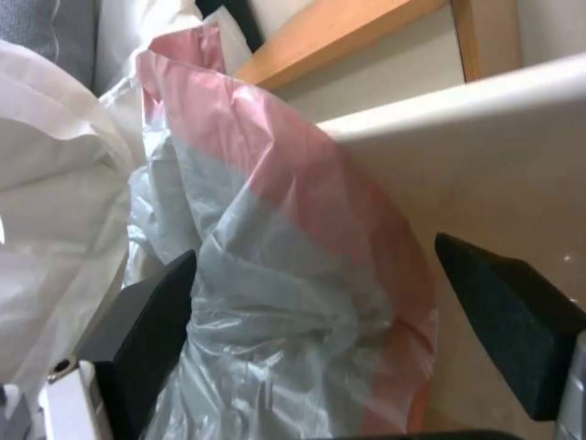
> please estimate depth for point (27, 64)
Around 308 mm
> Estimate, in the real 3D scene, the distance from point (10, 163) to point (37, 278).
Around 99 mm
> Could you check which is nearer to the camera, point (127, 89) or point (148, 326)?
Point (148, 326)
> How long would a straight line from point (148, 326) to point (500, 333) be?
Around 108 mm
> What's the depth to point (10, 163)?
Around 318 mm
